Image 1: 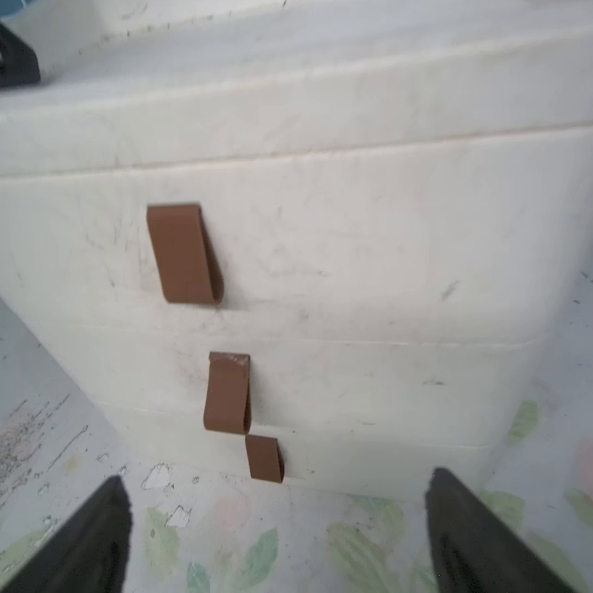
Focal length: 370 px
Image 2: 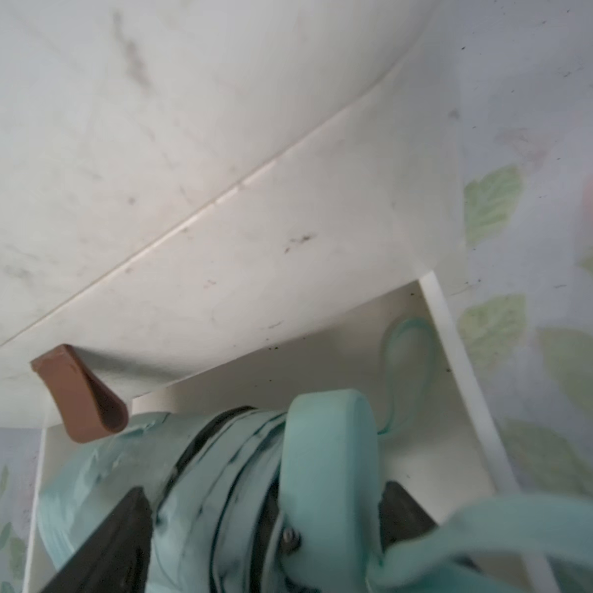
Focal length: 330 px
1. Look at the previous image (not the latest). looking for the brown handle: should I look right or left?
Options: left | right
left
